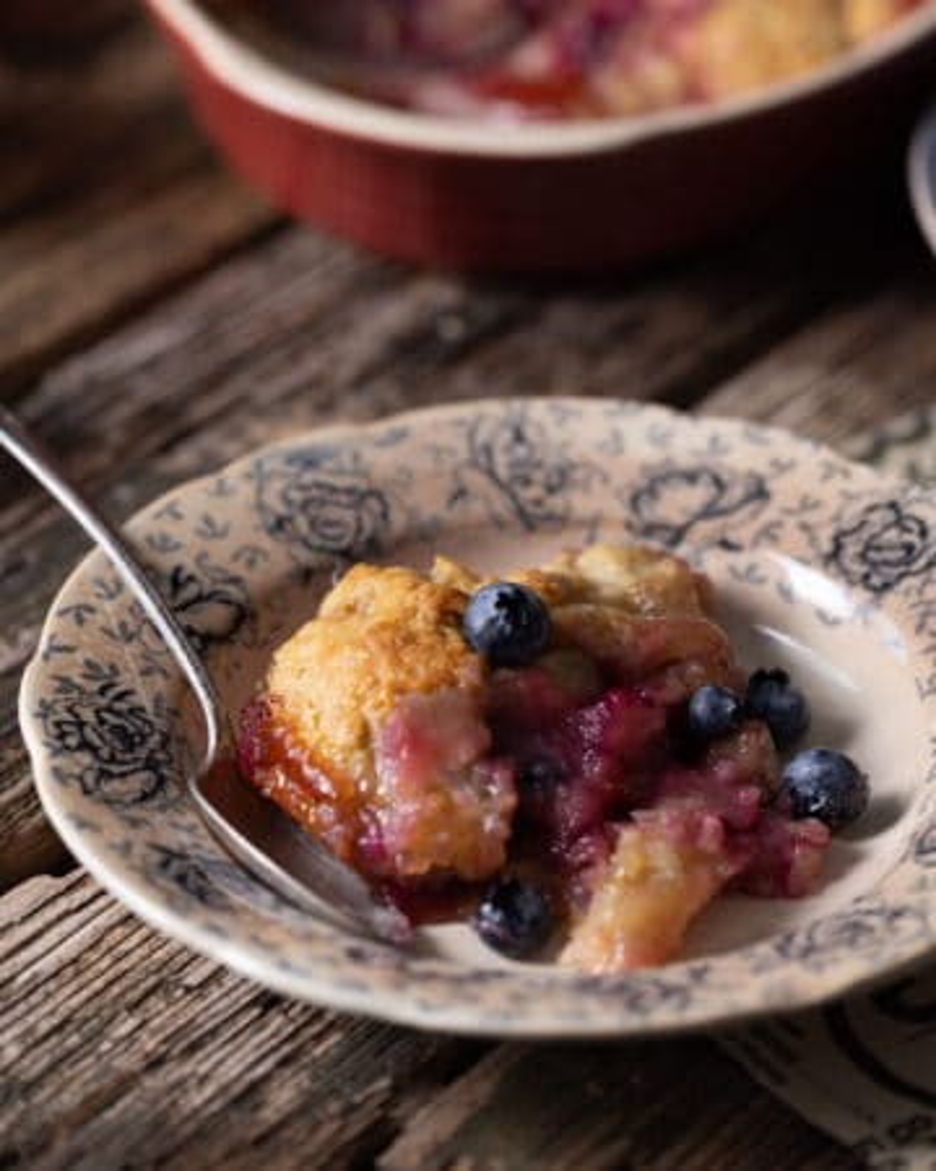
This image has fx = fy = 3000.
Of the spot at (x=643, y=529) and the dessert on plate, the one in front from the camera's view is the dessert on plate.
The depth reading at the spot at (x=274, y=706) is 55.2 cm.
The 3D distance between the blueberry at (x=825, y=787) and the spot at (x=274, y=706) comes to 10.2 cm.
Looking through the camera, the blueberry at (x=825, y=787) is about 54.4 cm away.
